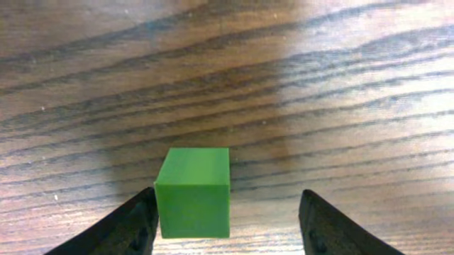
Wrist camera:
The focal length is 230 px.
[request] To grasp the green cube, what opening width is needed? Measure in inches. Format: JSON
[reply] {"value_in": 1.0}
